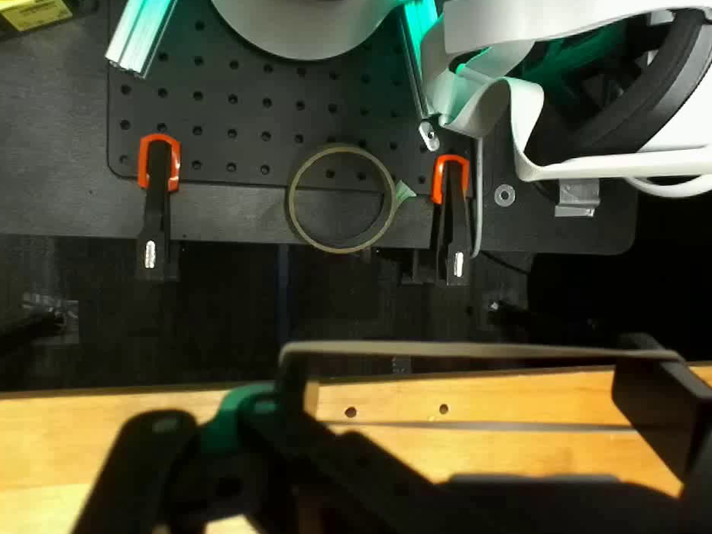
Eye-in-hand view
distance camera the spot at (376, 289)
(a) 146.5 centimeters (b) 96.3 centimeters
a

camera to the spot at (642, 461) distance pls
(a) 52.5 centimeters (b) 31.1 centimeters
a

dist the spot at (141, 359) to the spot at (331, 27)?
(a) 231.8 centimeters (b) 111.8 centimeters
b

